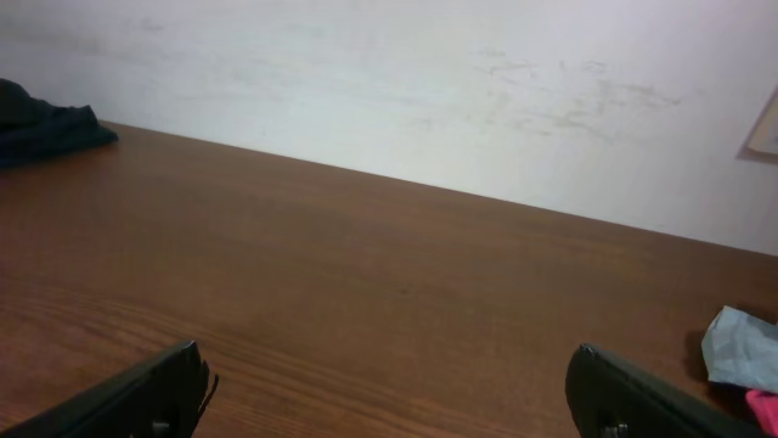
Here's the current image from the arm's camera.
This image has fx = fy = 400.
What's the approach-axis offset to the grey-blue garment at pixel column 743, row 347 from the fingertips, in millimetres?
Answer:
187 millimetres
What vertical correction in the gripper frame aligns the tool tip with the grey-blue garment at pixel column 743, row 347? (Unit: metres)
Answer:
down by 0.167 metres
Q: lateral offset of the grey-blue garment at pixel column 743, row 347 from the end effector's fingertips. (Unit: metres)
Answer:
right by 0.303 metres
